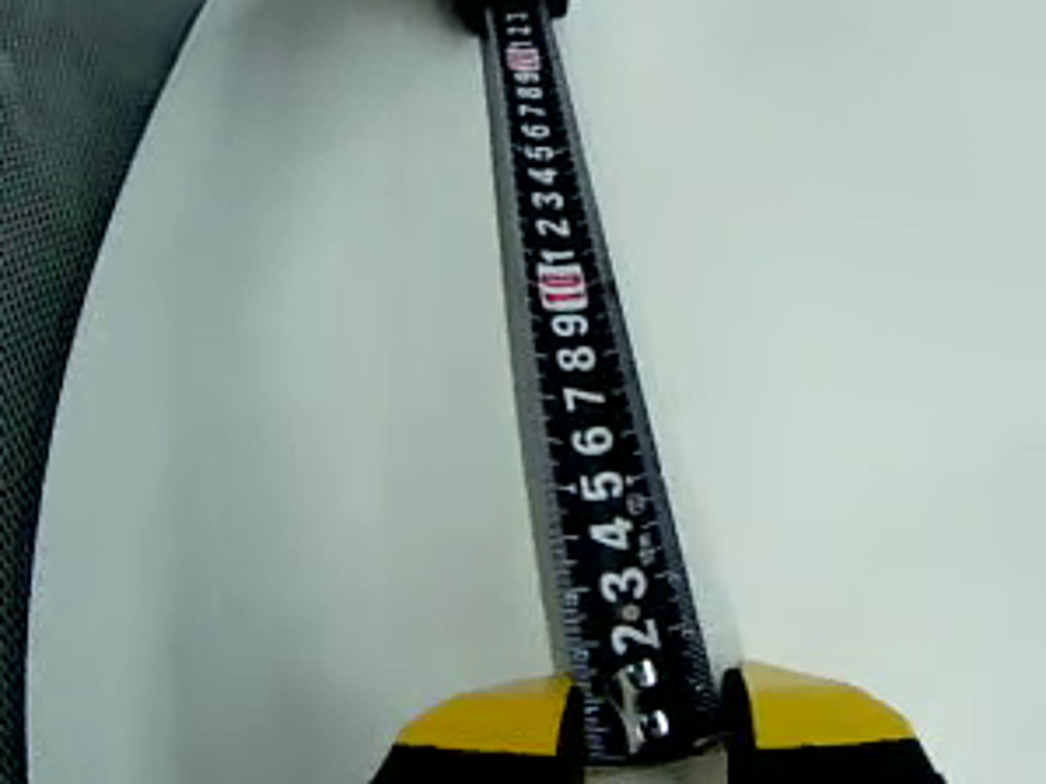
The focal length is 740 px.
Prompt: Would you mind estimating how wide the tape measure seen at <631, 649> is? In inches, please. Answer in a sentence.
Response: The width across the tape measure seen at <631, 649> works out to 1.0 inches.

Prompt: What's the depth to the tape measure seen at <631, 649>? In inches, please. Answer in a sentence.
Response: The tape measure seen at <631, 649> has a depth from the camera of 4.8 inches.

